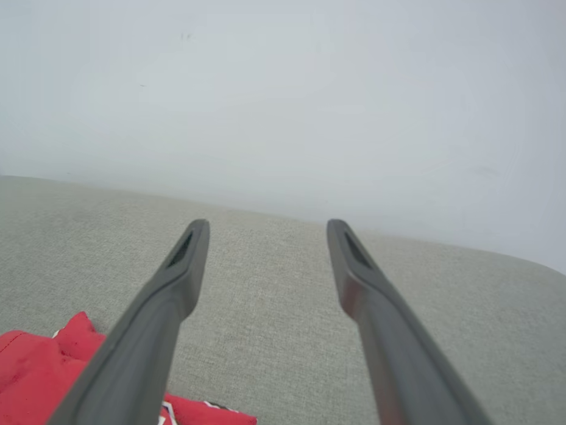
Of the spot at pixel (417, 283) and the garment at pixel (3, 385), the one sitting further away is the spot at pixel (417, 283).
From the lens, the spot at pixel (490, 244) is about 59.8 centimeters away.
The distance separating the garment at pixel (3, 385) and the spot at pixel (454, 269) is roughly 47.0 centimeters.
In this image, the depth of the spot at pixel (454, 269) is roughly 39.5 centimeters.
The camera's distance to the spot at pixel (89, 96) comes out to 62.5 centimeters.
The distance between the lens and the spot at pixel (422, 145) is 53.5 centimeters.
